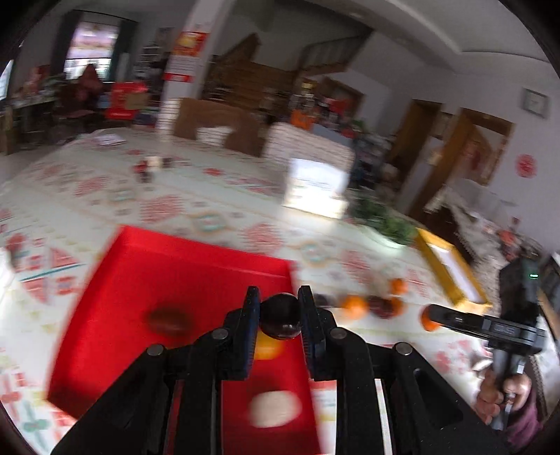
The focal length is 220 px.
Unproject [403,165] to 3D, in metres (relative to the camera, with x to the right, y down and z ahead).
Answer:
(2.155, -1.240, 3.166)

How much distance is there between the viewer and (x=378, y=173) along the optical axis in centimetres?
370.2

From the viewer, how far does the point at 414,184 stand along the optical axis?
105.66 inches

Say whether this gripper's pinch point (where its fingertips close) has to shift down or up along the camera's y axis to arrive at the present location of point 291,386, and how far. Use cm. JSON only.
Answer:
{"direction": "down", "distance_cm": 11.8}

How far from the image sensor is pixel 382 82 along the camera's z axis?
3485 millimetres

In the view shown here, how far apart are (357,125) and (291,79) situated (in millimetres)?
1826

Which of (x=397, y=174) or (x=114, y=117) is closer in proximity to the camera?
(x=114, y=117)

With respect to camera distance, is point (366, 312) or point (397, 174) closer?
point (366, 312)

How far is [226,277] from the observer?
10.49 inches

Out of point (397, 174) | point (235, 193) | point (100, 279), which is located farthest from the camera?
point (397, 174)

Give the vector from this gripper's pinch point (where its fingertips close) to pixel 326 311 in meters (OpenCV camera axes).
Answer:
(0.023, 0.001, -0.033)

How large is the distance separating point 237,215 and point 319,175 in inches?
8.56

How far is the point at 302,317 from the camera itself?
0.323 feet

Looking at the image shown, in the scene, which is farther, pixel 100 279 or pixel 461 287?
pixel 461 287

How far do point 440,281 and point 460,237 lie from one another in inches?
52.41

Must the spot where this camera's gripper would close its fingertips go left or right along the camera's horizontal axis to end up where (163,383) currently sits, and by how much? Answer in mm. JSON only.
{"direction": "left", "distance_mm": 39}

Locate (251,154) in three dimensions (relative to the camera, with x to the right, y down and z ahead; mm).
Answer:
(-122, -364, 903)

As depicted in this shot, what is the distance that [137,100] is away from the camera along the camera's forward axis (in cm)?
172.8

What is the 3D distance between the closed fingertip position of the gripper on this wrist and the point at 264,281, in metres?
0.156

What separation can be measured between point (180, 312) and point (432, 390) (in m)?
0.215

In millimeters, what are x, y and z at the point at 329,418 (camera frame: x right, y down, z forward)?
(52, 188, 159)

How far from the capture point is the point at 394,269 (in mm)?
435

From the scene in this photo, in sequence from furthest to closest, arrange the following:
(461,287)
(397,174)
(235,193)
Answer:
1. (397,174)
2. (461,287)
3. (235,193)

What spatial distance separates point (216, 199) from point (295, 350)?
314 millimetres

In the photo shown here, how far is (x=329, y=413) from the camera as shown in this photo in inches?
6.43

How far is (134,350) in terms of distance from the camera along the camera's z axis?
148mm

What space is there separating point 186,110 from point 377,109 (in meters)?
4.745
